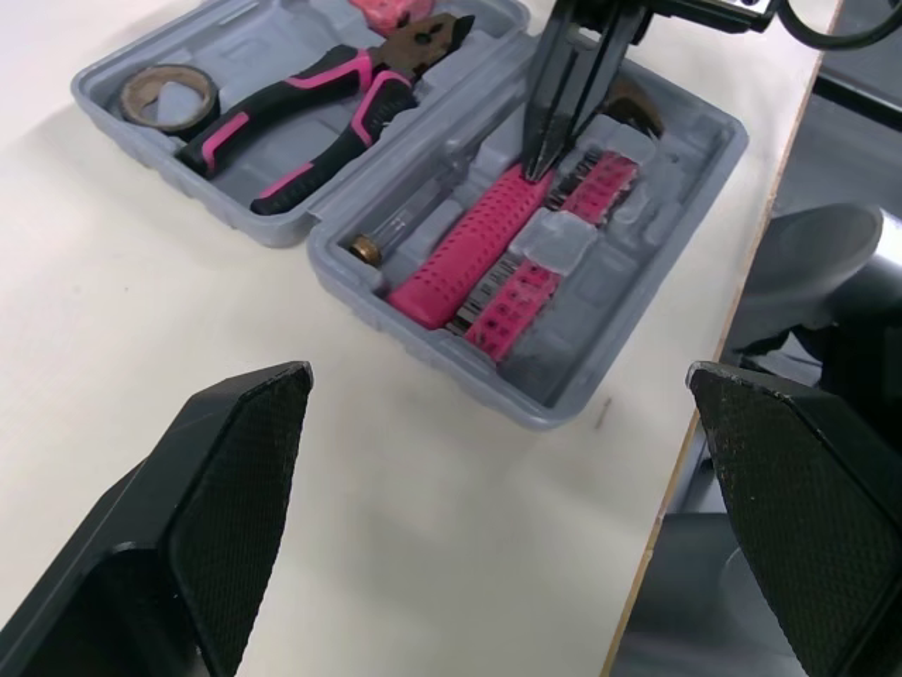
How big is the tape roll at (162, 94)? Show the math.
Physical size ≈ 4.5 cm
Endpoints: (125, 82), (219, 114)
Size in pixels = √((219 - 125)² + (114 - 82)²) = 99 px
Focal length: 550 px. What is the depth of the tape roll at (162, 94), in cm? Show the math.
Distance = focal length · physical size / size in pixels = 550 · 4.5 / 99 = 25.0 cm
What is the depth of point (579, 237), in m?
0.225
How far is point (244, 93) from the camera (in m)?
0.246
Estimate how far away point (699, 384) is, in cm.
10.1
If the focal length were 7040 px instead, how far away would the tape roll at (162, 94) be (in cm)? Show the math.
Distance = focal length · physical size / size in pixels = 7040 · 4.5 / 99 = 320.0 cm
